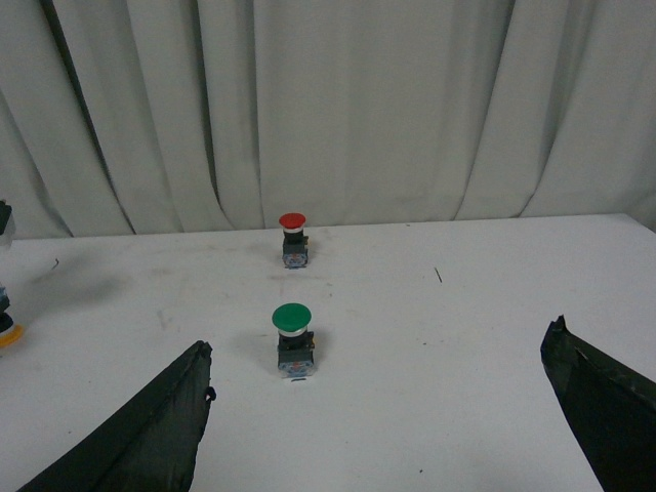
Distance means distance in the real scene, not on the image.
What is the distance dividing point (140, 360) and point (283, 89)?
39.8 cm

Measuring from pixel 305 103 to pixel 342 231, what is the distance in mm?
223

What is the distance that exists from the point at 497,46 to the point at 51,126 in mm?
655

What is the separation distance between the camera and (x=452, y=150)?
64.4 cm

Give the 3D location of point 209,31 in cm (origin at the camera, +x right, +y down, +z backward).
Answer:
(-15.5, -28.6, -52.6)

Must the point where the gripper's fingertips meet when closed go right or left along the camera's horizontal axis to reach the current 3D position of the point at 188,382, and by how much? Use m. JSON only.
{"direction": "left", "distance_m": 0.039}

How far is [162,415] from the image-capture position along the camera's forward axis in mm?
81

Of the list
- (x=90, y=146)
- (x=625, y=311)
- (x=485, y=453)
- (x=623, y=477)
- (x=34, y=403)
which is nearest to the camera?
(x=623, y=477)

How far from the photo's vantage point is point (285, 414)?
0.394 metres

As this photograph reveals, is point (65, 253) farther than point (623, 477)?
Yes

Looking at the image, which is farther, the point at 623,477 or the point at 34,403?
the point at 34,403

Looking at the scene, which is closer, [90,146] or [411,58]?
[411,58]

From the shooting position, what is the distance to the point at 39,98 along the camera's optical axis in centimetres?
57.4

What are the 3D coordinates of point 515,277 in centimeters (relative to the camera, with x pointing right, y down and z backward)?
(26.5, 3.7, -57.8)

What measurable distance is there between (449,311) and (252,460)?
0.295m

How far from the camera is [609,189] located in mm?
703

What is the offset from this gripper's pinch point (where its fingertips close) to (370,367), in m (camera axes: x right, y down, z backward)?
(0.038, 0.104, -0.341)

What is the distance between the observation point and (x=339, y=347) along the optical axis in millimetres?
469

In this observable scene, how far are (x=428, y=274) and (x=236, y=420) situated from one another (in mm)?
334

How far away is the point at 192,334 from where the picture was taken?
496 millimetres

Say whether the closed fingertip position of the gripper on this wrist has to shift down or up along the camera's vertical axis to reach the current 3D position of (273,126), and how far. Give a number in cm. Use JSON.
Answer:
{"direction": "up", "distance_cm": 20.6}

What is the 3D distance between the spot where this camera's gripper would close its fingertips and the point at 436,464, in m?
0.305

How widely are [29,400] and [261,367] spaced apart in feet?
0.789

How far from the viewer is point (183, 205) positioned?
0.679 meters

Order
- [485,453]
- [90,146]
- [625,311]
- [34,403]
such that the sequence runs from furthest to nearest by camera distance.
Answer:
[90,146] > [625,311] > [34,403] > [485,453]

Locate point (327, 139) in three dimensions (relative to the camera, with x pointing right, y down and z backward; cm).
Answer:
(-0.2, -16.9, -62.2)

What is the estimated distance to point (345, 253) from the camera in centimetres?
64.3
